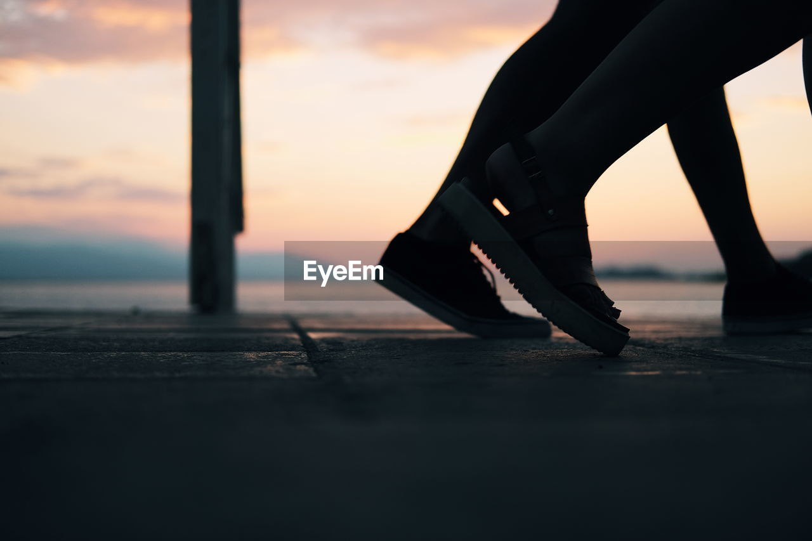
The true length of the black sneaker seen at (453, 288), not its pixel size, is 24.0cm.
The sandal seen at (538, 245) has a width of 11.0cm.
End to end, the sandal seen at (538, 245) spans about 25.2cm.
For the sandal strap seen at (545, 219), the width is 3.0cm.
The estimated width of the black sneaker seen at (453, 288) is 9.7cm.
